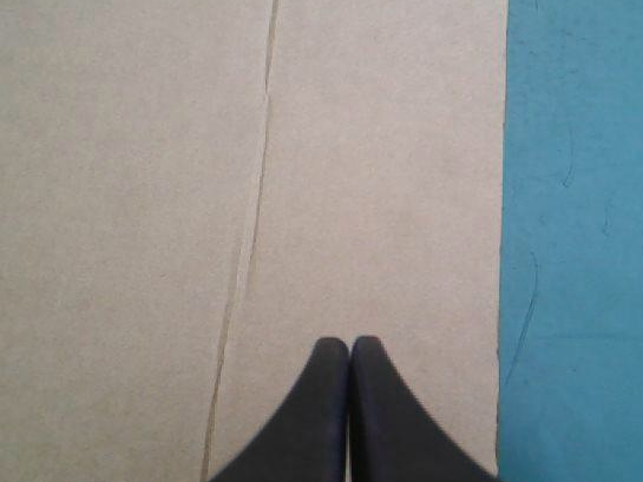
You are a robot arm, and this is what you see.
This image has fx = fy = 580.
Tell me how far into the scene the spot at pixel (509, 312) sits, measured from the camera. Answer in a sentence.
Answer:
In this image, the depth of the spot at pixel (509, 312) is roughly 21.4 cm.
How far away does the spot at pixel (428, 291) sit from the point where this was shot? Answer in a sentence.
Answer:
The estimated depth of the spot at pixel (428, 291) from the camera is 21.7 cm.
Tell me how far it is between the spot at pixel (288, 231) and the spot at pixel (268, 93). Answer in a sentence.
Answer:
As the crow flies, the spot at pixel (288, 231) to the spot at pixel (268, 93) is 6.2 cm.
